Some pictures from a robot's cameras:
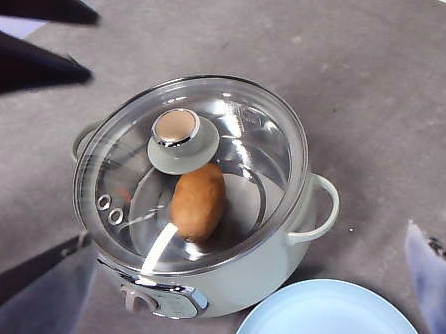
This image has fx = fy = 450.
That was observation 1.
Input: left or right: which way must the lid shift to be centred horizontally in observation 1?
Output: right
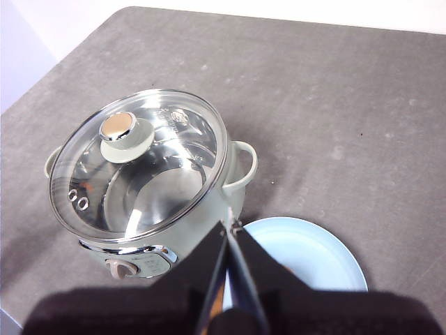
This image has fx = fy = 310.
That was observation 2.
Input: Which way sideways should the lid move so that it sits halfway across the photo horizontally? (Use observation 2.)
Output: right
